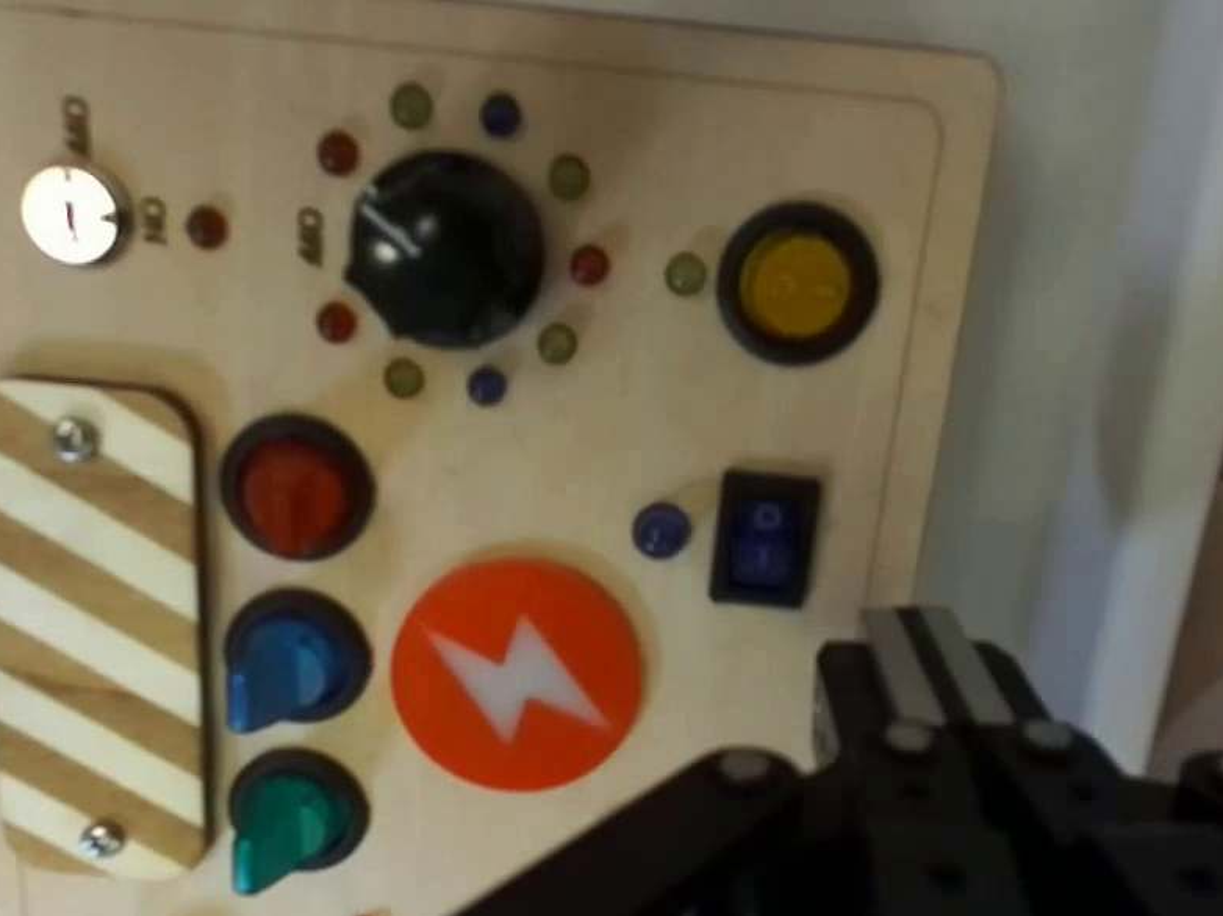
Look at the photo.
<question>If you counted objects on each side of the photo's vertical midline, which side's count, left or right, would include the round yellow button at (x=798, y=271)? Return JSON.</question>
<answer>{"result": "right"}</answer>
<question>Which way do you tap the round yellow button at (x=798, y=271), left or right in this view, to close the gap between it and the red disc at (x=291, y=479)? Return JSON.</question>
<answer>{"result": "left"}</answer>
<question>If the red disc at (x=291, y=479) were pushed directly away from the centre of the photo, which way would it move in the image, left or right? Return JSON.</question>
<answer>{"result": "left"}</answer>
